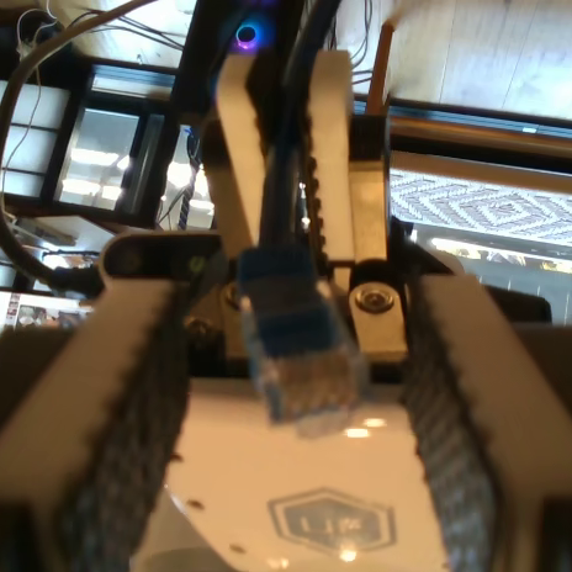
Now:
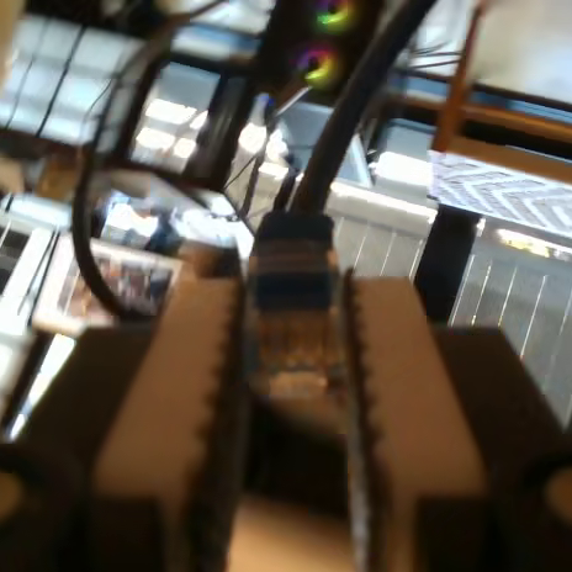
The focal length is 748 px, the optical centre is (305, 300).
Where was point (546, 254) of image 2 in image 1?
[479, 257]
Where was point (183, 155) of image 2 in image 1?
[111, 197]
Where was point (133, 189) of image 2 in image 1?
[62, 233]
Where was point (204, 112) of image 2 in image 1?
[127, 155]
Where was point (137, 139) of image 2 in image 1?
[63, 183]
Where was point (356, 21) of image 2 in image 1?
[269, 46]
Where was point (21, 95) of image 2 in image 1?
out of view
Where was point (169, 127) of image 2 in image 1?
[94, 169]
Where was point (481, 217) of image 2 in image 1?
[413, 226]
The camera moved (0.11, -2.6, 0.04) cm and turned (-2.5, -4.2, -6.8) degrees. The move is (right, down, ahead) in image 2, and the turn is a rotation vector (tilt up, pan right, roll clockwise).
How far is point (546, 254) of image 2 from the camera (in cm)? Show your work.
In image 1: (479, 257)
Lens distortion: small
With the camera's turn undone = (479, 257) rotated by (2.5, 4.2, 6.8) degrees = (544, 248)
Shift in y = 248 − 254 = -6 px, too small to triangulate
Estimated depth ≈ 251.2 cm
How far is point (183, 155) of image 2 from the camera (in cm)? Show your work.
In image 1: (111, 197)
Lens distortion: small
With the camera's turn undone = (111, 197) rotated by (2.5, 4.2, 6.8) degrees = (182, 147)
Shift in y = 147 − 155 = -8 px, too small to triangulate
Estimated depth ≈ 256.2 cm
